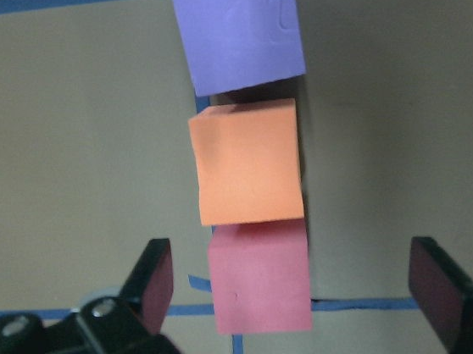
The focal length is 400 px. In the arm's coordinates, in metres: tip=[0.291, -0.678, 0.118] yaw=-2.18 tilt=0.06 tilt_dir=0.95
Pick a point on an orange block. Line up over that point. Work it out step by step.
Orange block: at (244, 142)
Where the gripper would land: (291, 200)
Gap right in the image ≈ -0.025 m
Gap up in the image ≈ 0.032 m
Image right, in the arm's axes = (cos(yaw), sin(yaw)) = (cos(-2.18), sin(-2.18)) = (-0.572, -0.820)
Image up, in the arm's axes = (-sin(yaw), cos(yaw)) = (0.820, -0.572)
Move = gap right * image right + gap up * image up = -0.025 * (-0.572, -0.820) + 0.032 * (0.820, -0.572) = (0.041, 0.002) m
Goal = tip + move = (0.291, -0.678) + (0.041, 0.002) = (0.332, -0.676) m
Distance to move = sqrt(0.041^2 + 0.002^2) = 0.041 m
Lined up before the move (within 0.02 m)? 0.041 >= 0.02, so no
